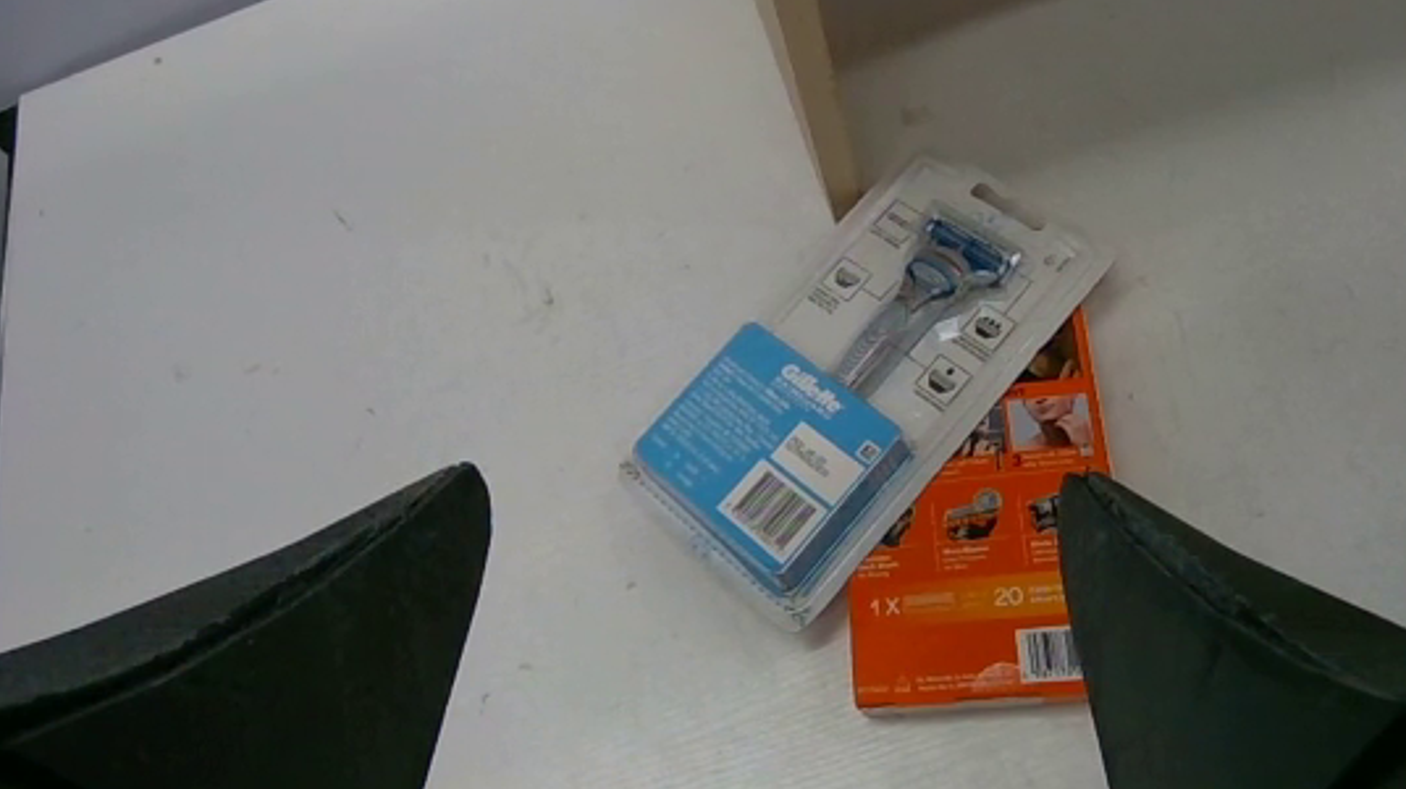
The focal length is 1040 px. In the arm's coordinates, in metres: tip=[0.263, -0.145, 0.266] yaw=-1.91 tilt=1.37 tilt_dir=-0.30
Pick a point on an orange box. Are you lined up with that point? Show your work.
Orange box: pixel (958, 604)
Where the gripper would land if lowered vertically: (919, 738)
Gap right in the image ≈ 0.017 m
Gap up in the image ≈ 0.041 m
Image right, in the arm's axes = (cos(yaw), sin(yaw)) = (cos(-1.91), sin(-1.91)) = (-0.333, -0.943)
Image up, in the arm's axes = (-sin(yaw), cos(yaw)) = (0.943, -0.333)
Move = gap right × image right + gap up × image up = 0.017 × (-0.333, -0.943) + 0.041 × (0.943, -0.333) = (0.033, -0.030) m
Goal = tip + move = (0.263, -0.145) + (0.033, -0.030) = (0.296, -0.175) m
Distance to move = √(0.033² + (-0.030)²) = 0.045 m
Lined up (within 0.02 m)? 0.045 ≥ 0.02, so no
